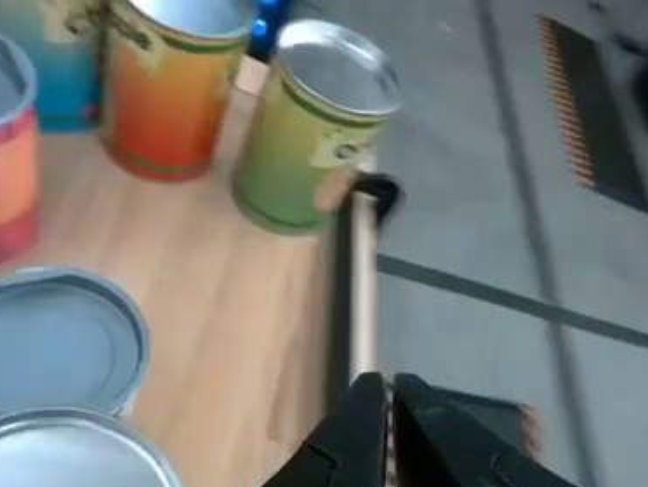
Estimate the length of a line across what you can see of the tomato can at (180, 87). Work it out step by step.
Physical size ≈ 6.2 cm
Endpoints: (106, 82), (230, 91)
Size in the image = √((230 − 106)² + (91 − 82)²) = 124 px
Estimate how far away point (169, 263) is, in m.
0.303
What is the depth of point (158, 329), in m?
0.281
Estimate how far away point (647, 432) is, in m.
1.829
